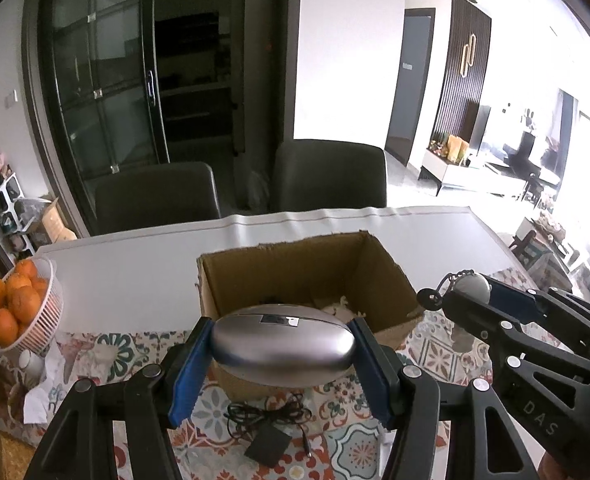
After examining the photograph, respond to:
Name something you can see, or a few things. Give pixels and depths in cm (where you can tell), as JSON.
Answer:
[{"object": "silver oval case", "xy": [283, 351], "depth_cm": 8.6}, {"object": "open cardboard box", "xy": [401, 283], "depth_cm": 28.9}, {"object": "patterned table runner", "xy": [222, 464], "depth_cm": 21.9}, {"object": "coiled cable", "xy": [270, 429]}]

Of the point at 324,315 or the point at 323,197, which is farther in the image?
the point at 323,197

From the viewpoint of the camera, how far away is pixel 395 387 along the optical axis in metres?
0.067

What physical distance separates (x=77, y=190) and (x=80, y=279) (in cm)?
134.8

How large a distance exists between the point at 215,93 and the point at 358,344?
10.325ft

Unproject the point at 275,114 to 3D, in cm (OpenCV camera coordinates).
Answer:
(-10.9, -74.6, 136.8)

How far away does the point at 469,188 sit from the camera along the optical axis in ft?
7.777

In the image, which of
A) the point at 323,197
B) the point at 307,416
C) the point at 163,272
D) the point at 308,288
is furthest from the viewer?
the point at 323,197

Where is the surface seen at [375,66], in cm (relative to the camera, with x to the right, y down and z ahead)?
(46.3, -97.9, 112.3)

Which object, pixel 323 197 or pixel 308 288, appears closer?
pixel 308 288

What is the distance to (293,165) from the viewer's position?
0.760 m

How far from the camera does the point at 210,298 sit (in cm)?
29.9

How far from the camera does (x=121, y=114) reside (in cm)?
106.3

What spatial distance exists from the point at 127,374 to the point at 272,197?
0.664 meters

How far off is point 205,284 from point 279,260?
10.1 cm

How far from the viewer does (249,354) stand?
0.278ft

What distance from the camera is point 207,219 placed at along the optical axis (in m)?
0.620

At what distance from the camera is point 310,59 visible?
3.439 feet
